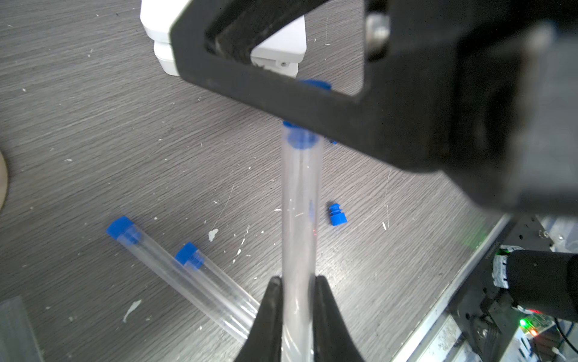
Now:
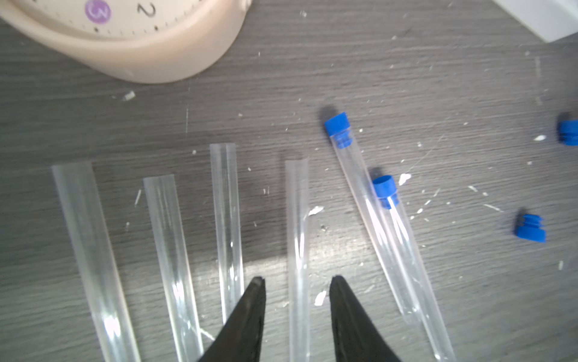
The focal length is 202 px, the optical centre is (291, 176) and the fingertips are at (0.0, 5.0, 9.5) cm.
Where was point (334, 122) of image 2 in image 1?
[113, 229]
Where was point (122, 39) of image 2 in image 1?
out of view
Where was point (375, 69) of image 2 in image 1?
[151, 168]
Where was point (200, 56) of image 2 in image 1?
out of view
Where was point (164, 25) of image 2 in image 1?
out of view
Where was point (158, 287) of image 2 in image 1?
out of view
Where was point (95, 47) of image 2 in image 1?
out of view
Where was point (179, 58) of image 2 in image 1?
out of view
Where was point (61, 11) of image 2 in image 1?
out of view
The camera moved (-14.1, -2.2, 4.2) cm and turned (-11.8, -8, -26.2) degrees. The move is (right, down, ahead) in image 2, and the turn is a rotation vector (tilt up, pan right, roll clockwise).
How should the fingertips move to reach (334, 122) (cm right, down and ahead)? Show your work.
Same point in image 1: (113, 229)
Lens distortion: small
Corrected for the turn = (113, 229) rotated by (11.8, 8, 26.2) degrees = (161, 115)
Disparity in x = 161 - 334 = -173 px
Pixels from centre = 161 - 291 = -130 px
Depth = (focal length * move right - pixels from centre * move ahead) / disparity = (202 * (-14.1) - (-130) * 4.2) / (-173) = (-2848.2 - (-546)) / (-173) = -2302.2 / (-173) = 13.3 cm
Right of the camera ≈ 2.9 cm
Down from the camera ≈ -3.3 cm
Offset = (right, down, depth) - fingertips = (2.9, -3.3, 13.3) - (0.0, 5.0, 9.5) = (2.9, -8.3, 3.8) cm
Would the fingertips close on that exact spot? no
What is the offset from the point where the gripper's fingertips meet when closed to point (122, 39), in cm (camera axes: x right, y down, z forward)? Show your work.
Same point in image 1: out of view, so can't triangulate
Estimated depth ≈ 9.4 cm
Right of the camera ≈ -7.9 cm
Down from the camera ≈ -6.0 cm
Offset = (right, down, depth) - fingertips = (-7.9, -6.0, 9.4) - (0.0, 5.0, 9.5) = (-7.9, -11.0, -0.1) cm
Would the fingertips close on that exact spot? no
